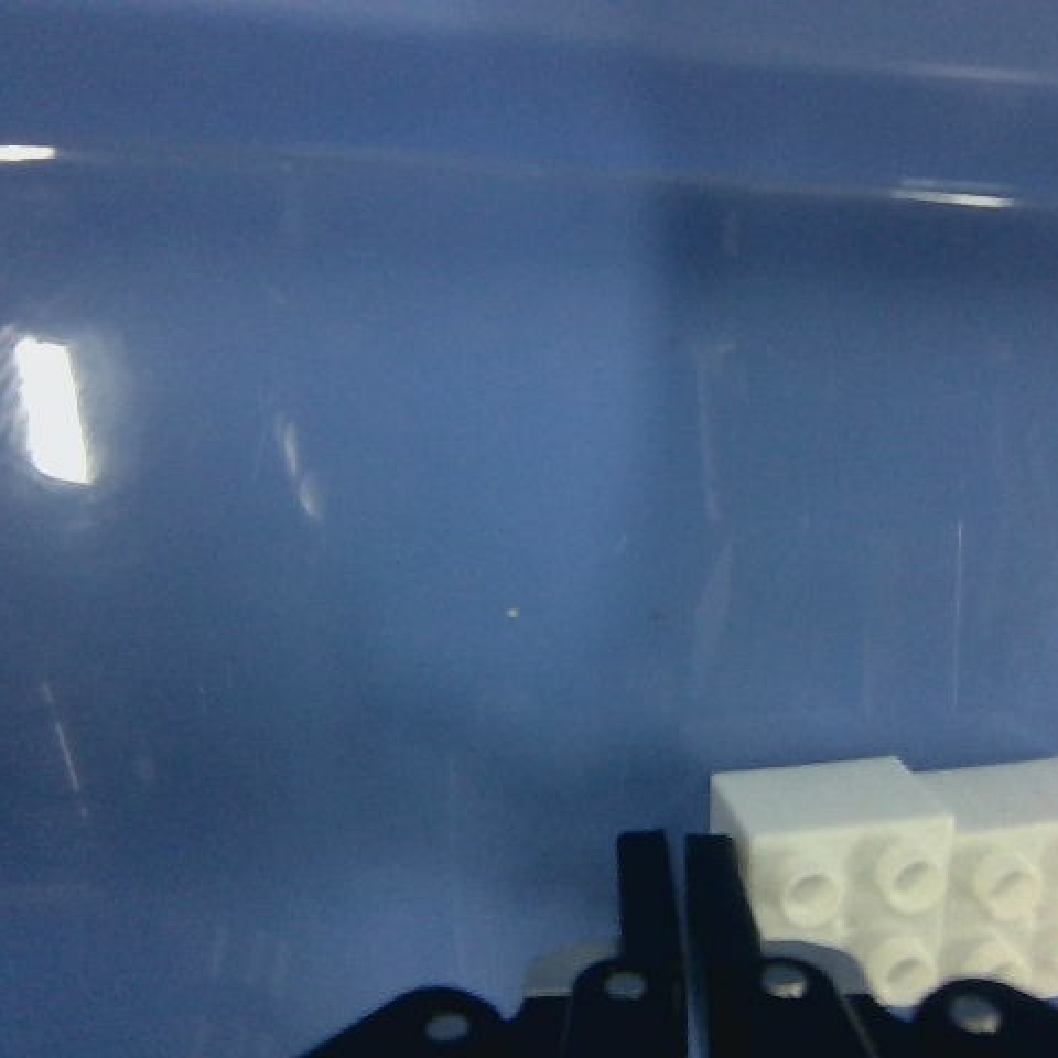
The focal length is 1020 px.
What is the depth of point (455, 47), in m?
0.128
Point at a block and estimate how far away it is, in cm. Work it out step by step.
Position in the image: (843, 843)
Edges: (746, 881), (946, 881)
Size in pixels = 946 - 746 = 200 px
True size ~ 3.0 cm
Depth = focal length * true size / size in pixels = 1020 * 3.0 / 200 = 15.3 cm
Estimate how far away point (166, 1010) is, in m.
0.157
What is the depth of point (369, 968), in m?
0.162
